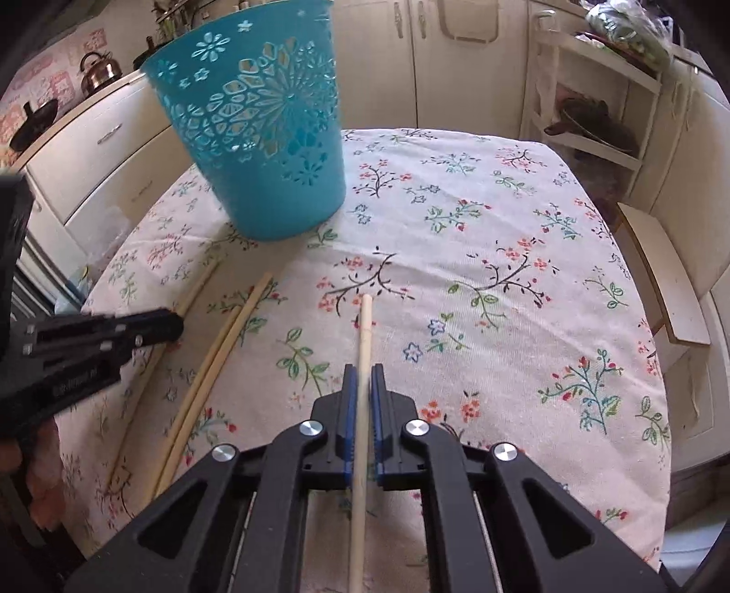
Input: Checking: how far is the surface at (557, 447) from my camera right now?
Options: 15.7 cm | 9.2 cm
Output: 9.2 cm
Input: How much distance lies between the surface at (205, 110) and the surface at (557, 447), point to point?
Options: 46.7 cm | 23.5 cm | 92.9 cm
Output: 23.5 cm
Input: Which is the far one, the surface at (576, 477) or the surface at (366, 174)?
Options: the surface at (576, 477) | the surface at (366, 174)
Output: the surface at (366, 174)
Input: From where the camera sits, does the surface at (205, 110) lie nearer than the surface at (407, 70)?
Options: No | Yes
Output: Yes
